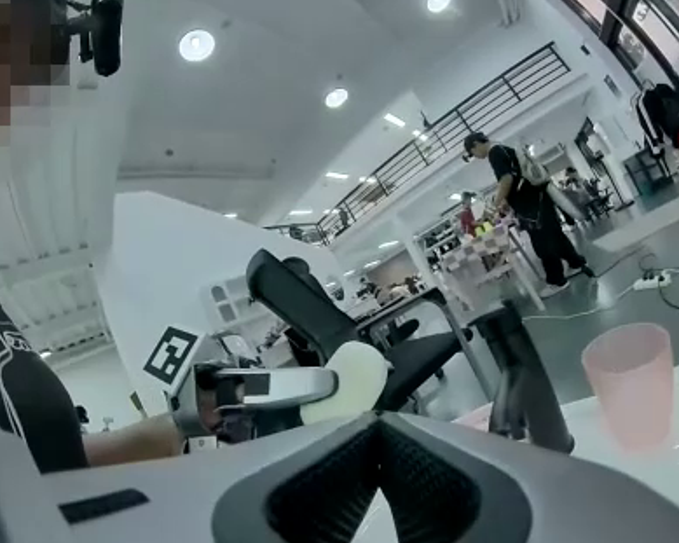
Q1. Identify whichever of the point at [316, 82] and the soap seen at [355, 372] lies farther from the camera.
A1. the point at [316, 82]

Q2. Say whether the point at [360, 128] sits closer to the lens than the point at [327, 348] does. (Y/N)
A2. N

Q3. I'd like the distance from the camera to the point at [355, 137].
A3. about 7.04 m

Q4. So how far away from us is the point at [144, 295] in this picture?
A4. about 2.89 m

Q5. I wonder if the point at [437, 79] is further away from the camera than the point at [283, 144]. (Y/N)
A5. N

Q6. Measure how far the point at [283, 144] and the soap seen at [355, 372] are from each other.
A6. about 7.88 m

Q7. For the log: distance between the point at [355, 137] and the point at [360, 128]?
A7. about 0.29 m

